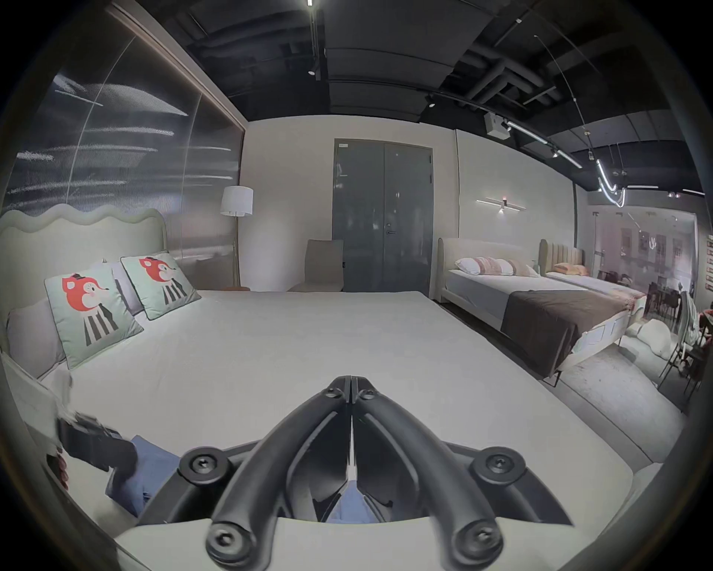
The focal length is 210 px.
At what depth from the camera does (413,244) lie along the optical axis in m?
2.930

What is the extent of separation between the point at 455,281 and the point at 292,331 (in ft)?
7.696

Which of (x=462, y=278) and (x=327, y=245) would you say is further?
(x=462, y=278)

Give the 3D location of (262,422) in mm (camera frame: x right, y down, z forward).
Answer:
(-181, 261, 326)

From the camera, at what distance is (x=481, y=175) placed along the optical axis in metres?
2.729

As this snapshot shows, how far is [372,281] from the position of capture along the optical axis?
299.3 centimetres

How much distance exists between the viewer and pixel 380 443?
0.067m

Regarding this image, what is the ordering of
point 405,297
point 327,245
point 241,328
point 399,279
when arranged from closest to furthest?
point 241,328 < point 405,297 < point 327,245 < point 399,279

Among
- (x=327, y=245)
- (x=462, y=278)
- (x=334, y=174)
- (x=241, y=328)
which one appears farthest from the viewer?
(x=334, y=174)

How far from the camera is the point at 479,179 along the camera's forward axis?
2743 millimetres

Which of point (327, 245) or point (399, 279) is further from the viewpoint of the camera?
point (399, 279)

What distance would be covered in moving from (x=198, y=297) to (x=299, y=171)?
7.331 ft

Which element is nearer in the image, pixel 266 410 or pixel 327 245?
pixel 266 410

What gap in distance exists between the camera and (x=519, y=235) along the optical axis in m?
2.976

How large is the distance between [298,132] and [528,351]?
3.640 metres

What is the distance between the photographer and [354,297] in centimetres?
123.1

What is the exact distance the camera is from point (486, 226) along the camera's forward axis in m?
2.903

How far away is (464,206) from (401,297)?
2.455 metres

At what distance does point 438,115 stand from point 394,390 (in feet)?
12.654

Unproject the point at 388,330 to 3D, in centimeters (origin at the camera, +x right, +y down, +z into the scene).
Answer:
(12.1, 16.5, 78.7)

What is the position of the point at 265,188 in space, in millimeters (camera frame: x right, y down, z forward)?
(-1267, -1369, 2563)

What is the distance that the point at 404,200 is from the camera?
9.133ft

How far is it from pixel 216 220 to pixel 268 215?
735mm
